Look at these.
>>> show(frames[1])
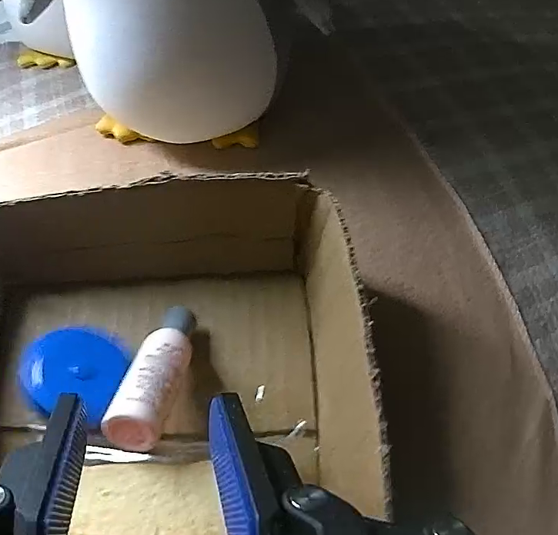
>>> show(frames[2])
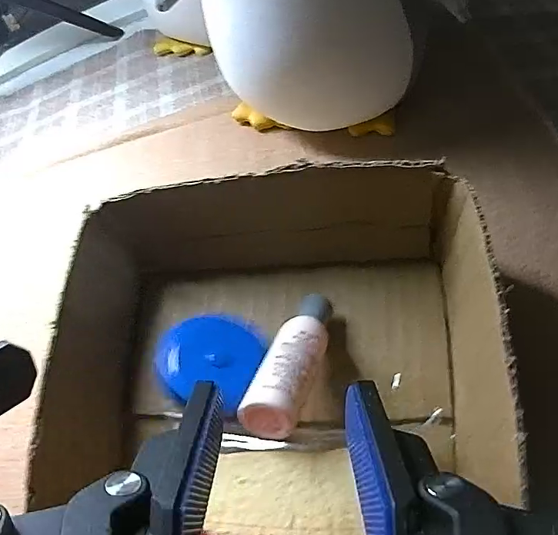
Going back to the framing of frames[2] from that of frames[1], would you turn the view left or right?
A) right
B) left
B
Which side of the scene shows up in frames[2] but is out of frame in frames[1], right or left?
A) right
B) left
B
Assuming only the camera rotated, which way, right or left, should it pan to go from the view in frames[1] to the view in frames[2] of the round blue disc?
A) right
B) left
B
